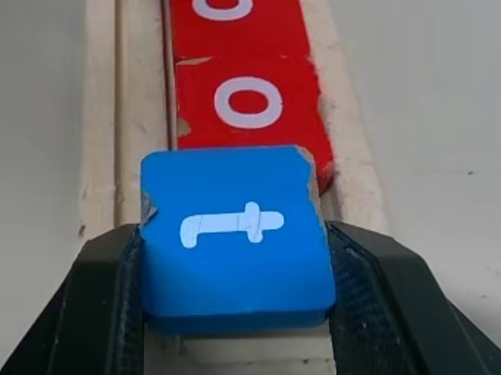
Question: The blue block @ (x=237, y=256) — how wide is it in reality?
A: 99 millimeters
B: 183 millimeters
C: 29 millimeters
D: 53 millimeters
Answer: C

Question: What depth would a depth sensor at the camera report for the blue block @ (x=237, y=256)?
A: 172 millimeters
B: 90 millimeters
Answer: B

